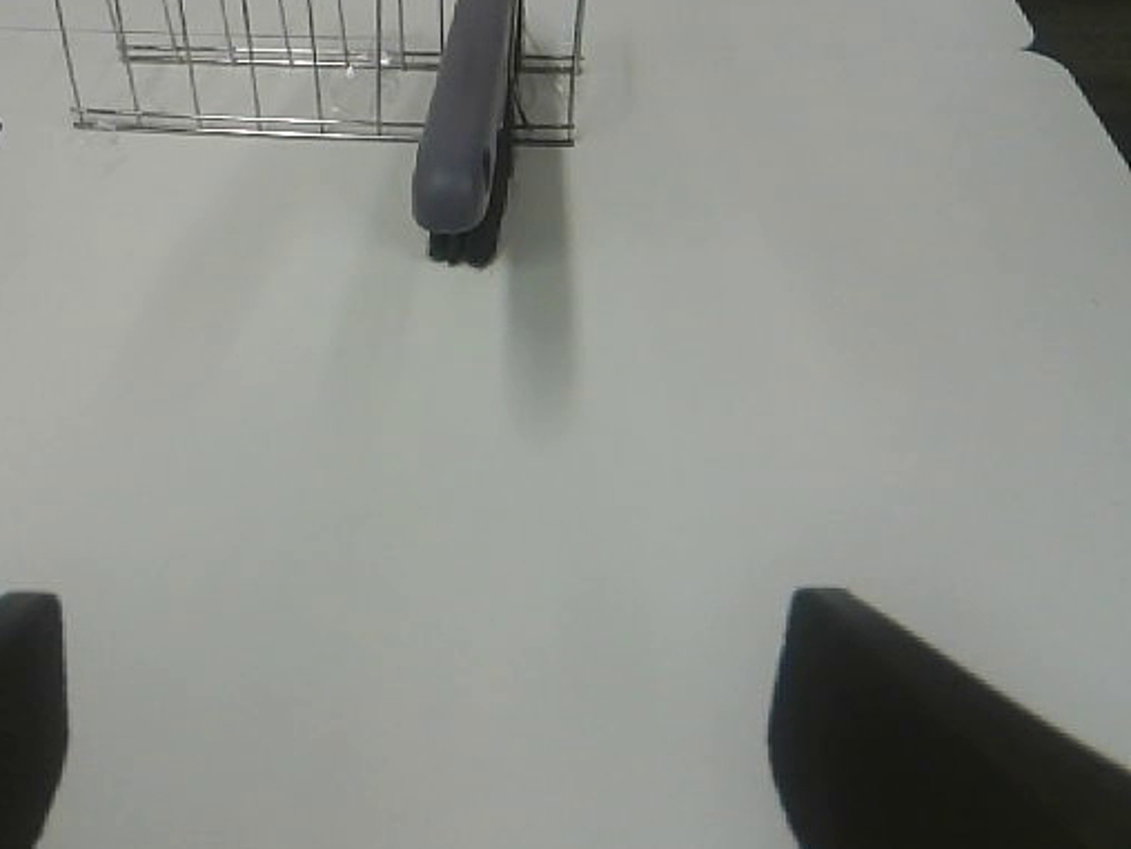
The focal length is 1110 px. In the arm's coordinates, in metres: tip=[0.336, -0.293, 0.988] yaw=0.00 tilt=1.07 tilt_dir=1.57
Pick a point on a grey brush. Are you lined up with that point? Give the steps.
Grey brush: pixel (468, 72)
Going straight down, the gripper lands: below the image
Error right in the image: about 0.030 m
Error up in the image: about 0.347 m
Image right, in the arm's axes = (cos(yaw), sin(yaw)) = (cos(0.00), sin(0.00)) = (1.000, 0.000)
Image up, in the arm's axes = (-sin(yaw), cos(yaw)) = (0.000, 1.000)
Move = error right * image right + error up * image up = 0.030 * (1.000, 0.000) + 0.347 * (0.000, 1.000) = (0.030, 0.347) m
Goal = tip + move = (0.336, -0.293) + (0.030, 0.347) = (0.366, 0.054) m
Length of the move = sqrt(0.030^2 + 0.347^2) = 0.348 m
Lined up (within 0.02 m)? 0.348 >= 0.02, so no
